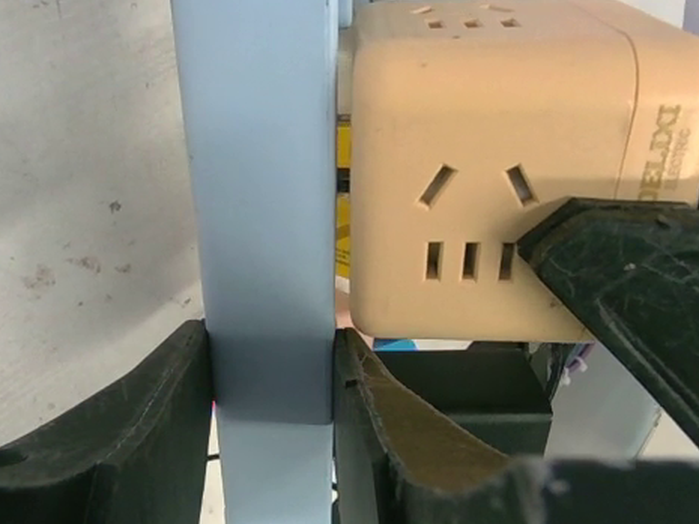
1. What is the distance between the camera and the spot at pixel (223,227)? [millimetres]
118 mm.
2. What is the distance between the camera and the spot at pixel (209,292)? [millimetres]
125 mm.
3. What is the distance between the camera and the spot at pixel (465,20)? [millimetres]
118 mm.
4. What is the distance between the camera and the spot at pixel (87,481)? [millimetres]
61 mm.
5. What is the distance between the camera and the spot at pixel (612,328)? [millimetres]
109 mm.
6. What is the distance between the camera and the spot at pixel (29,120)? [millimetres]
178 mm.
